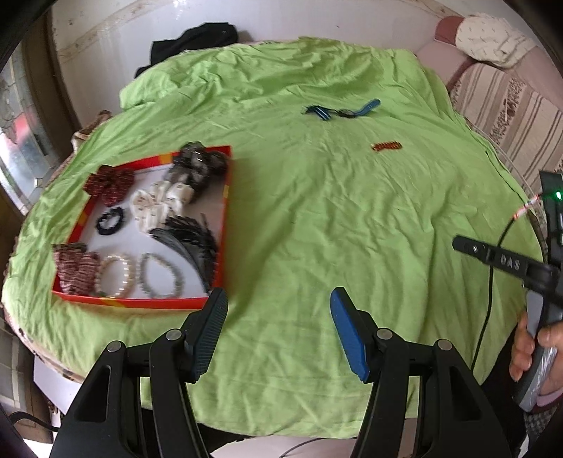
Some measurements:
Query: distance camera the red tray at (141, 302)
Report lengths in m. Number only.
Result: 0.173
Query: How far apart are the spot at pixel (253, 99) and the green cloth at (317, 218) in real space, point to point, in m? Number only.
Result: 0.434
